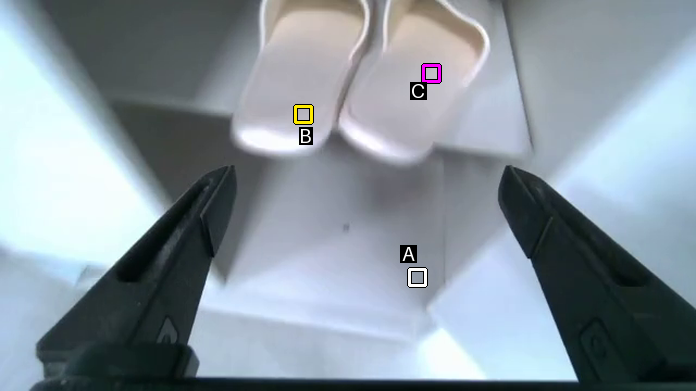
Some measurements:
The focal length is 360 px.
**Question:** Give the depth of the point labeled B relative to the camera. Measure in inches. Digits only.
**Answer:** 10.6

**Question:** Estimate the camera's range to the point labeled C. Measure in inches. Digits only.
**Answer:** 11.4

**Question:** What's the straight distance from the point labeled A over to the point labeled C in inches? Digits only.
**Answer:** 11.9

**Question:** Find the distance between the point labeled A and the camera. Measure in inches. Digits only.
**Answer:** 19.7

